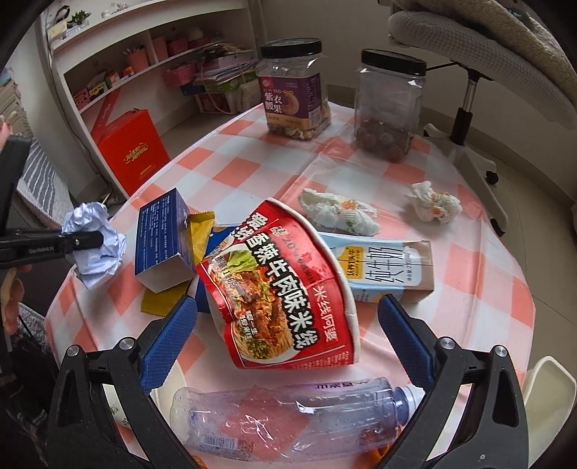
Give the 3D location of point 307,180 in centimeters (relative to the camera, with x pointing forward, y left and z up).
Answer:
(27.9, -2.4, 7.1)

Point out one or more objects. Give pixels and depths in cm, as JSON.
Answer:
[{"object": "red noodle bowl", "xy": [285, 289], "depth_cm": 13.3}]

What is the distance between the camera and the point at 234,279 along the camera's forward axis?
0.441ft

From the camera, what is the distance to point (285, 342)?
0.412 ft

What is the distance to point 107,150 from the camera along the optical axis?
58.7 centimetres

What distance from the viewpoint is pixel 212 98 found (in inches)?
41.32

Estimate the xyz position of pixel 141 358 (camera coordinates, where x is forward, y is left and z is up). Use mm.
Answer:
(58, 53, -44)

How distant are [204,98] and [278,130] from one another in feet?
3.58

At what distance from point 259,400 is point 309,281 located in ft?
0.29

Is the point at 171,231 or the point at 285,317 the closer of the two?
the point at 285,317

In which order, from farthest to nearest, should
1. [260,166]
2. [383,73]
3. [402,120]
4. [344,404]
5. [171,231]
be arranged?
[260,166] > [402,120] > [383,73] > [171,231] > [344,404]

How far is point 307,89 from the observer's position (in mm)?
267

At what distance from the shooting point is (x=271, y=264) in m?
0.14

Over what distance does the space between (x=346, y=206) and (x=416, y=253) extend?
8.4cm

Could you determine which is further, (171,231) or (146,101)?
(146,101)

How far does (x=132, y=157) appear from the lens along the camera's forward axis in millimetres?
705

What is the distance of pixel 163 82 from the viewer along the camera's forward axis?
3.031 ft

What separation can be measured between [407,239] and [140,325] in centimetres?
30.5
